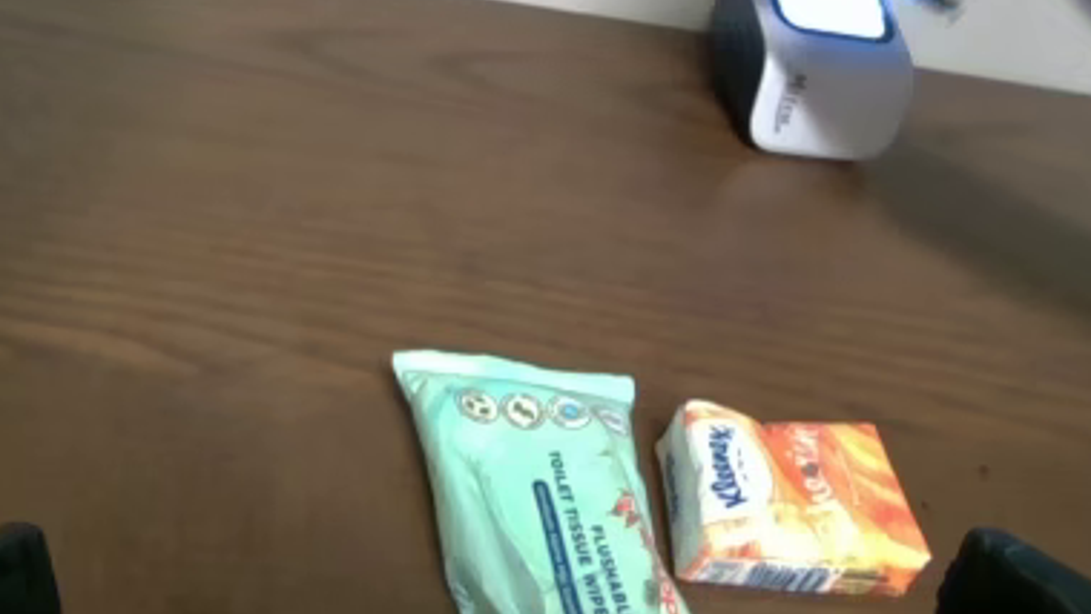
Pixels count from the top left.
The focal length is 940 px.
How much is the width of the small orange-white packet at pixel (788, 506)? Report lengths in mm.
To grasp the small orange-white packet at pixel (788, 506), the gripper must open about 52 mm.

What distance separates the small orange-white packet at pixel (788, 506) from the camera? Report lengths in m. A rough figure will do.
The range from the camera to the small orange-white packet at pixel (788, 506) is 0.28 m.

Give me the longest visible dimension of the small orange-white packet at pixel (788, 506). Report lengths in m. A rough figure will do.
The real-world length of the small orange-white packet at pixel (788, 506) comes to approximately 0.07 m.

